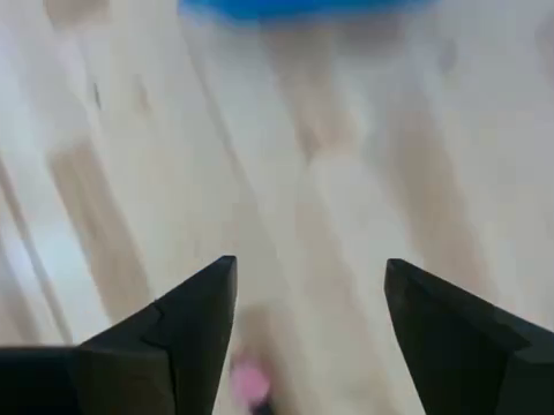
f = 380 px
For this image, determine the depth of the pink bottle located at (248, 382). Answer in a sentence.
From the viewpoint of this photo, the pink bottle located at (248, 382) is 10.3 inches away.
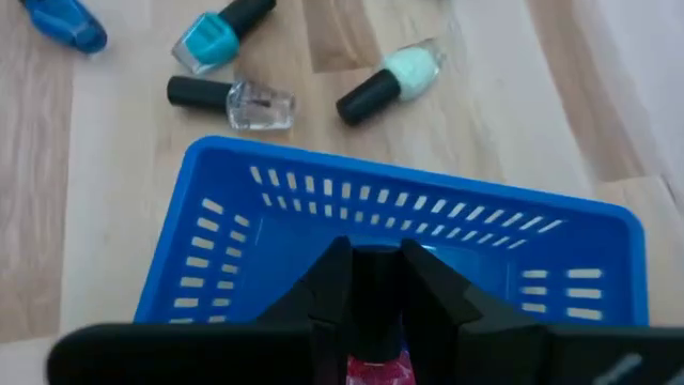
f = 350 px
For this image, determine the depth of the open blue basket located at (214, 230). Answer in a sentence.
From the viewpoint of this photo, the open blue basket located at (214, 230) is 5.2 inches away.
